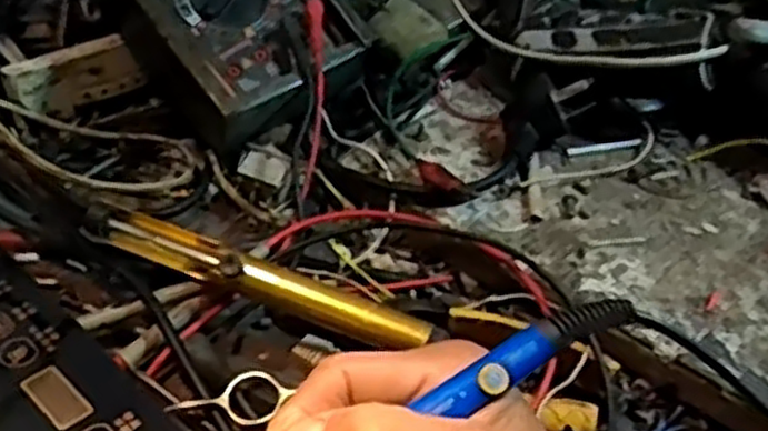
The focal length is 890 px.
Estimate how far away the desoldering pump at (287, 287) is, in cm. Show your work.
Endpoints: (106, 220), (429, 343)
True size ≈ 15.9 cm
Size in the image = sqrt((429 - 106)^2 + (343 - 220)^2) = 346 px
Distance from the camera = focal length * true size / size in the image = 890 * 15.9 / 346 = 40.9 cm
